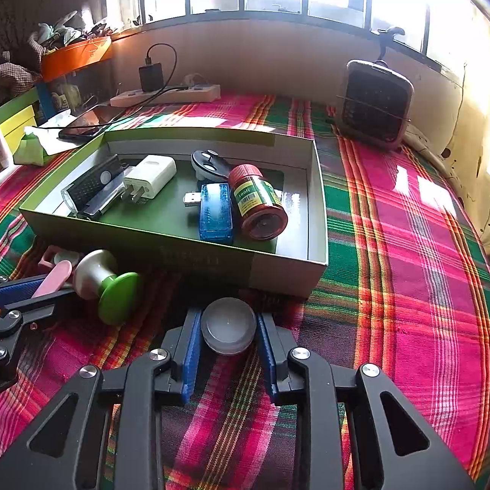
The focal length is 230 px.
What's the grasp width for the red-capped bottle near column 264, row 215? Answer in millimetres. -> 26 millimetres.
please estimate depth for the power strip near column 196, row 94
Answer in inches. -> 15.2 inches.
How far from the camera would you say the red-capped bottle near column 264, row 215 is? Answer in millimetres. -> 140 millimetres.
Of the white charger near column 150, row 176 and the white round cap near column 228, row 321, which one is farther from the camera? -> The white charger.
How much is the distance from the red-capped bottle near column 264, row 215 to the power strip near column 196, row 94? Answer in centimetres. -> 39.0 centimetres.
